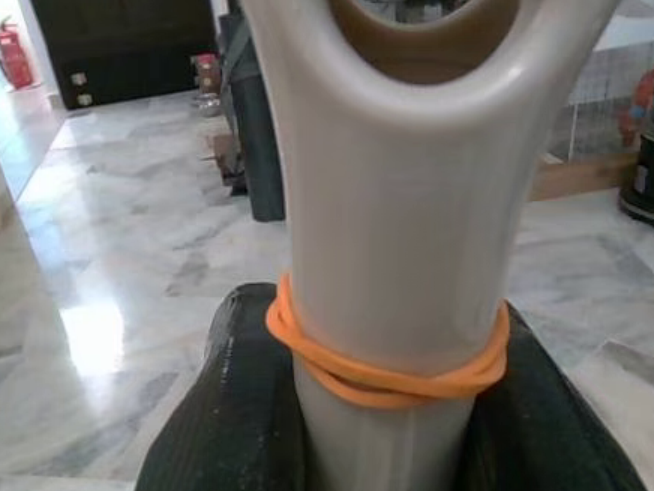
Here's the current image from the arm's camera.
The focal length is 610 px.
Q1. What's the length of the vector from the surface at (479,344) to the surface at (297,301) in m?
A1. 0.019

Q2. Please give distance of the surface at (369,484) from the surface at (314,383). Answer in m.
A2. 0.014

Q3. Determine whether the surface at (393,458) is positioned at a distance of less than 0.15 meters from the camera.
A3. yes

